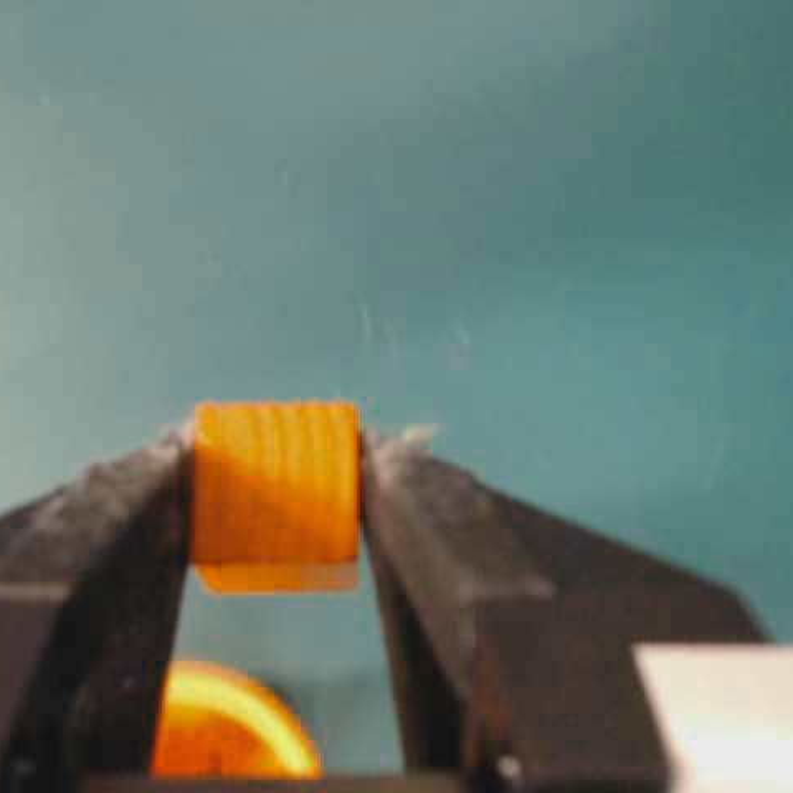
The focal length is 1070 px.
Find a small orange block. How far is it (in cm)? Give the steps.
Pixel: (276, 463)
Edge pixels: (275, 403), (275, 590)
Size in the image = 590 - 403 = 187 px
Real size ≈ 2.6 cm
Depth = focal length · real size / size in the image = 1070 · 2.6 / 187 = 14.9 cm
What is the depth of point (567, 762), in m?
0.077
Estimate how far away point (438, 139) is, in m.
0.276
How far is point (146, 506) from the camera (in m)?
0.120
